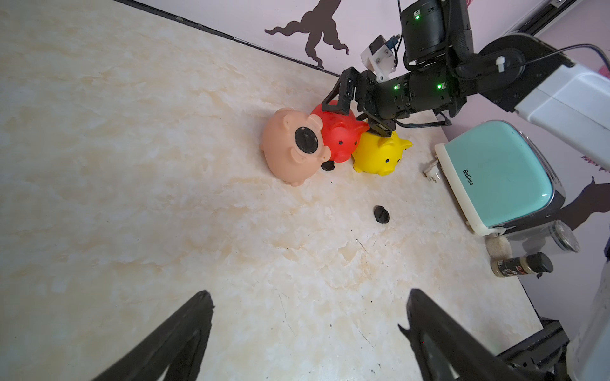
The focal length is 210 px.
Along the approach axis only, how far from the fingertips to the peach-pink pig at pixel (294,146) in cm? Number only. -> 25.0
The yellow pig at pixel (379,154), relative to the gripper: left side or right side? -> right
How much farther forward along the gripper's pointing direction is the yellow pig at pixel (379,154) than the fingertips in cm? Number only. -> 35.2
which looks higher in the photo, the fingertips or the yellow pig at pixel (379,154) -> the yellow pig at pixel (379,154)
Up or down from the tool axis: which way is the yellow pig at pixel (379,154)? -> down
